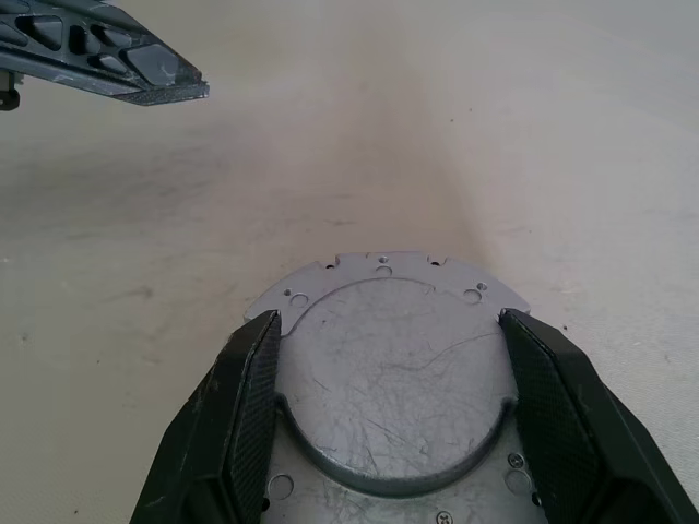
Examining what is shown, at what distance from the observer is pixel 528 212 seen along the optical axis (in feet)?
0.503

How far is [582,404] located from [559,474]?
13 millimetres

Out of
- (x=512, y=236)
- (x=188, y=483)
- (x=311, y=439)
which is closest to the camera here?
(x=188, y=483)

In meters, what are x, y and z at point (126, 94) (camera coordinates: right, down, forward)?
(-0.065, -0.050, 0.128)

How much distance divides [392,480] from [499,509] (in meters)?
0.020

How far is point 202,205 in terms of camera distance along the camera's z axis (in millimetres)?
164

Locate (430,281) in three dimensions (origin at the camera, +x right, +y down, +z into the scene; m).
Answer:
(0.022, 0.005, 0.113)

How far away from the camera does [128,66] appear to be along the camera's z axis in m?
0.119

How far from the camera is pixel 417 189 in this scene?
6.49 inches

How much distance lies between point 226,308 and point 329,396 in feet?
0.181

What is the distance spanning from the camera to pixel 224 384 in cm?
7.5

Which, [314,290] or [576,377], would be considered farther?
[314,290]

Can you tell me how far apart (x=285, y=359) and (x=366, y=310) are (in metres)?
0.023

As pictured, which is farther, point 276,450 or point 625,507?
point 276,450

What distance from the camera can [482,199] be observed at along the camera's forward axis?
15.9cm

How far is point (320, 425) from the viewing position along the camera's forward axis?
3.46 inches

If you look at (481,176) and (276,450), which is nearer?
(276,450)

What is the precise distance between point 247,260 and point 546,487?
0.106 meters

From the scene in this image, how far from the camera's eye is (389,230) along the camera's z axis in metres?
0.153

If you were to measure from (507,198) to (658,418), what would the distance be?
0.273ft

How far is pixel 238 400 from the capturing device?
7.2cm

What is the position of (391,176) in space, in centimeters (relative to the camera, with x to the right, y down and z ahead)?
(1.8, -3.4, 17.0)

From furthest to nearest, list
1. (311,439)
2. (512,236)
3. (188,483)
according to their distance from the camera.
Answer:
(512,236) > (311,439) > (188,483)
